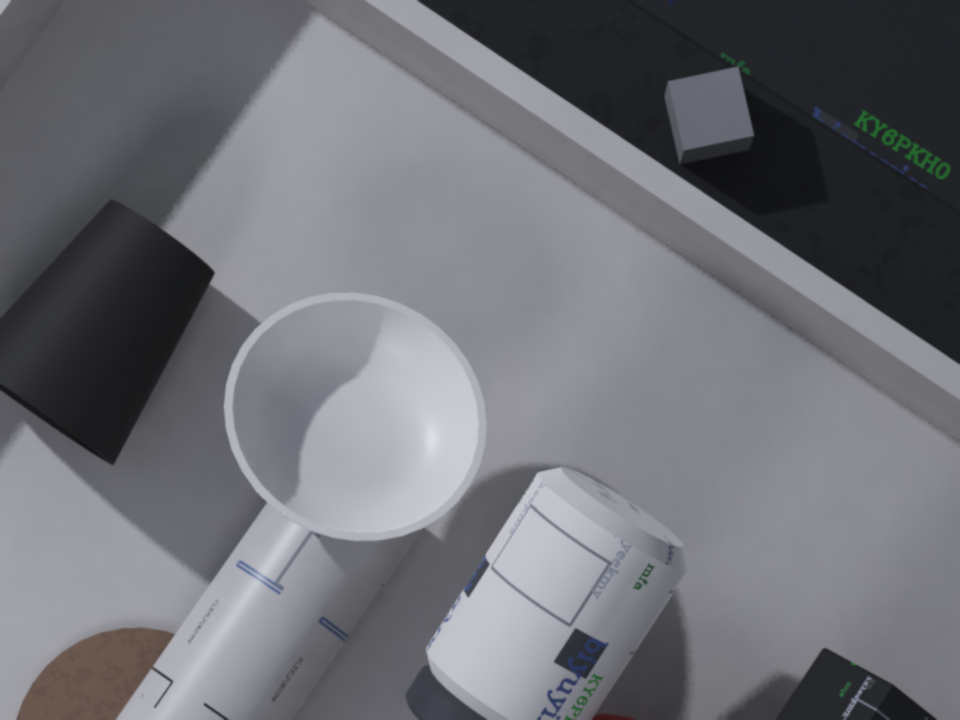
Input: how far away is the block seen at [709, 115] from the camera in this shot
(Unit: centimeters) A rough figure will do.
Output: 140 centimeters
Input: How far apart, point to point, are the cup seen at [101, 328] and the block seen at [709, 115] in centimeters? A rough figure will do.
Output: 24 centimeters
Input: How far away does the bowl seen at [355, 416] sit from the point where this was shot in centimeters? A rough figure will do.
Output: 135 centimeters
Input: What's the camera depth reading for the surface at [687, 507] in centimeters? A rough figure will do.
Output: 140 centimeters
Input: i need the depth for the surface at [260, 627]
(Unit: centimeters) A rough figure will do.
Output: 134 centimeters
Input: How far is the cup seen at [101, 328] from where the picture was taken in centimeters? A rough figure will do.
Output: 135 centimeters
